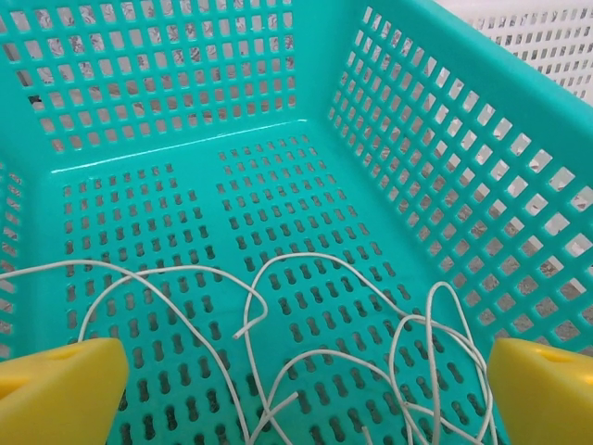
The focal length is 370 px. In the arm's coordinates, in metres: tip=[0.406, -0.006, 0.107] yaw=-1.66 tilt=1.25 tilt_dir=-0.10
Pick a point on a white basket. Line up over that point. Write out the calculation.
White basket: at (548, 32)
Where the gripper would land: below the image
Offset right in the image: about 0.206 m
Offset up in the image: about 0.291 m
Image right, in the arm's axes = (cos(yaw), sin(yaw)) = (cos(-1.66), sin(-1.66)) = (-0.089, -0.996)
Image up, in the arm's axes = (-sin(yaw), cos(yaw)) = (0.996, -0.089)
Move = offset right * image right + offset up * image up = 0.206 * (-0.089, -0.996) + 0.291 * (0.996, -0.089) = (0.272, -0.231) m
Goal = tip + move = (0.406, -0.006) + (0.272, -0.231) = (0.678, -0.237) m
Length of the move = sqrt(0.272^2 + (-0.231)^2) = 0.357 m
Lined up to begin with (within 0.02 m)? 0.357 >= 0.02, so no
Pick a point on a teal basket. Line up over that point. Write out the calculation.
Teal basket: at (229, 134)
Where the gripper would land: below the image
Offset right in the image: about -0.064 m
Offset up in the image: about 0.229 m
Image right, in the arm's axes = (cos(yaw), sin(yaw)) = (cos(-1.66), sin(-1.66)) = (-0.089, -0.996)
Image up, in the arm's axes = (-sin(yaw), cos(yaw)) = (0.996, -0.089)
Move = offset right * image right + offset up * image up = -0.064 * (-0.089, -0.996) + 0.229 * (0.996, -0.089) = (0.234, 0.043) m
Goal = tip + move = (0.406, -0.006) + (0.234, 0.043) = (0.640, 0.037) m
Length of the move = sqrt(0.234^2 + 0.043^2) = 0.238 m
Lined up to begin with (within 0.02 m)? 0.238 >= 0.02, so no
